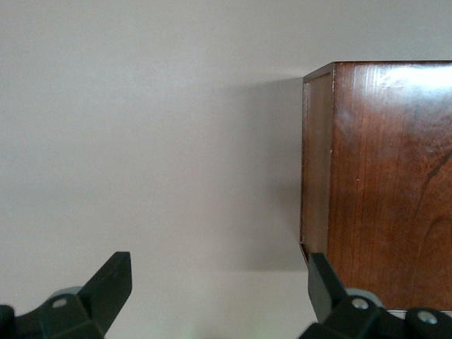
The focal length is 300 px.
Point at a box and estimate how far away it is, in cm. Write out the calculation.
Pixel: (408, 182)
Endpoints: (392, 62), (392, 308)
Apparent size = 308 − 62 = 246 px
True size ≈ 33.8 cm
Depth = focal length × true size ÷ apparent size = 300 × 33.8 ÷ 246 = 41.2 cm
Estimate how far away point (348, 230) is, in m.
0.410
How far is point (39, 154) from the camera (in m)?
0.621
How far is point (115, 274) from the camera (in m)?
0.133
